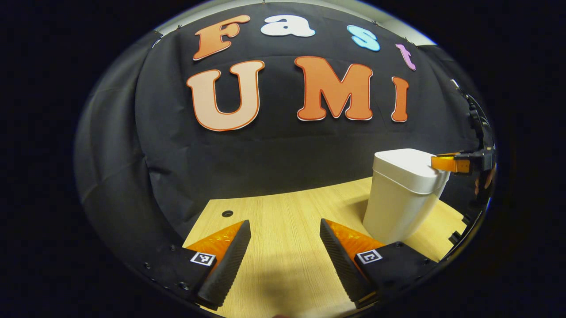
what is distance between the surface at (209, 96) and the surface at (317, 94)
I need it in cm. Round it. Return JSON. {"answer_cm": 40}
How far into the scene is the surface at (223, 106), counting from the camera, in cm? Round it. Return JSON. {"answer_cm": 45}
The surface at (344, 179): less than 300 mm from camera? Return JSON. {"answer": false}
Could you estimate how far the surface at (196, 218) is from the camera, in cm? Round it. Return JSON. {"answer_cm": 56}
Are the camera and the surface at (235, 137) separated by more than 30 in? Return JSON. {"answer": false}
